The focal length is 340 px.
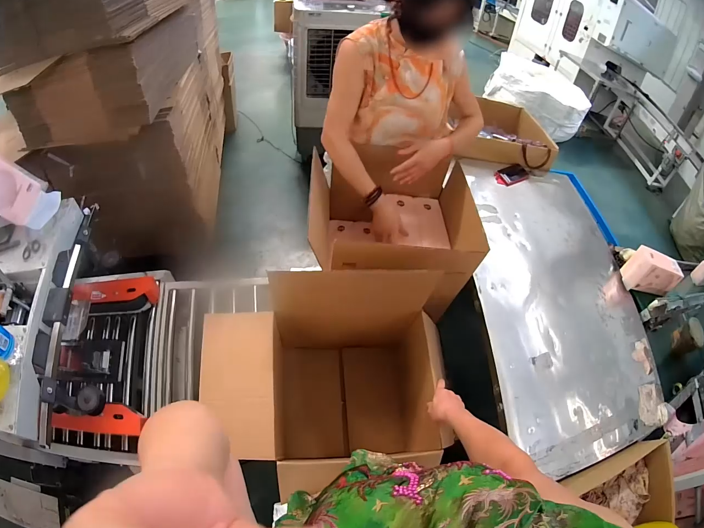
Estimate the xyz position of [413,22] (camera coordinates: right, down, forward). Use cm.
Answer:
(16.6, -59.1, 66.9)

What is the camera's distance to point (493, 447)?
453 millimetres

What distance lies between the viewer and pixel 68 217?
709 mm

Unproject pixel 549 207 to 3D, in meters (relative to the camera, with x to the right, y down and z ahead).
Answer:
(0.791, -0.226, 1.176)

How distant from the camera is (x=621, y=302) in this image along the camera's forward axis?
0.921 meters

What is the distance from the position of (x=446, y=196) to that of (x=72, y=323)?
3.772ft

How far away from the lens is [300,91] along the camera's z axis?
1744 millimetres

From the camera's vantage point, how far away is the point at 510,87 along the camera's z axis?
2.779 m

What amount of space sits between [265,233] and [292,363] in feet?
3.383

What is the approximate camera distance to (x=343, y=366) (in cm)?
97.0

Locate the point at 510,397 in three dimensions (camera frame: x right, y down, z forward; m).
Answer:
(0.390, 0.316, 0.712)

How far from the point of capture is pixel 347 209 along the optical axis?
3.606ft

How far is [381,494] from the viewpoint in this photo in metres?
0.267

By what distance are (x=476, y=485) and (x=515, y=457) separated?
0.691 feet

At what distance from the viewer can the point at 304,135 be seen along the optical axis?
213.2 centimetres
